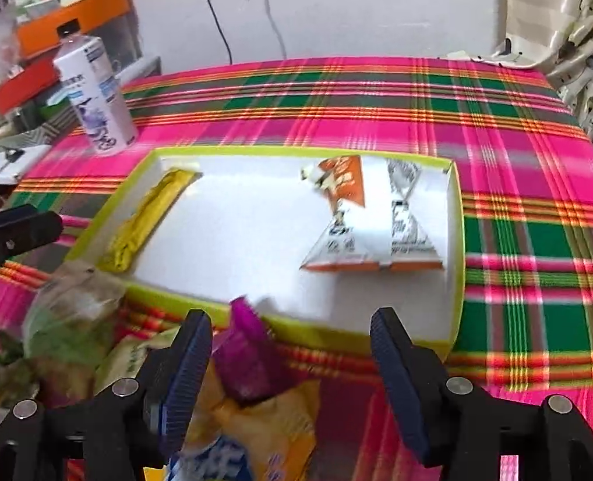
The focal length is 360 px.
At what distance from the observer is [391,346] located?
95 mm

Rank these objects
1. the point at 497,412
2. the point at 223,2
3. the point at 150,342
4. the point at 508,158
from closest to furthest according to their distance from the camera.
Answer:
1. the point at 497,412
2. the point at 150,342
3. the point at 508,158
4. the point at 223,2

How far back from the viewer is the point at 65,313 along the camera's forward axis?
186 millimetres

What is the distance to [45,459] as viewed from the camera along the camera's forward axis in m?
0.050

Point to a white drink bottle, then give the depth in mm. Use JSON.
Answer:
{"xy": [95, 96], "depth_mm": 348}

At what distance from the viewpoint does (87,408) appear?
0.070 m

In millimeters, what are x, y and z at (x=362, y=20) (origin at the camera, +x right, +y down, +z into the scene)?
(135, -442, 614)

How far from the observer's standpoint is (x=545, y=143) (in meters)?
0.303

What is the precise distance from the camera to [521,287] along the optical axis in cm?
20.6

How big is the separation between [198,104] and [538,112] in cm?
45.7

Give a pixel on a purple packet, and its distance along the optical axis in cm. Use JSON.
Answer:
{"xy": [252, 357], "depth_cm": 17.4}

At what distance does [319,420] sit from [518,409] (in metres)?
0.129

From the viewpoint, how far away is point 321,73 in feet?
1.575

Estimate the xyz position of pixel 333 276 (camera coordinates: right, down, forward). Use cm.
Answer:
(2.5, 2.4, 23.7)

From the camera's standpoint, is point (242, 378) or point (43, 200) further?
point (43, 200)

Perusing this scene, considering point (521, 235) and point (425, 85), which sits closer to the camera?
point (521, 235)

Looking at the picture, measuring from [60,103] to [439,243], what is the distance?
0.682 m

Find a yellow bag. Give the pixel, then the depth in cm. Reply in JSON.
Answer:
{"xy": [255, 456], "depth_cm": 11.6}

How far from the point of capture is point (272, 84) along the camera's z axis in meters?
0.476

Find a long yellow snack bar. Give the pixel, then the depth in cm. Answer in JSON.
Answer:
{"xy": [150, 224], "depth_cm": 28.6}

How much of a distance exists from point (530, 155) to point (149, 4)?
0.849m

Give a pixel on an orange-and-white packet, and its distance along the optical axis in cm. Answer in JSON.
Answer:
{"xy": [360, 224], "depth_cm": 20.5}
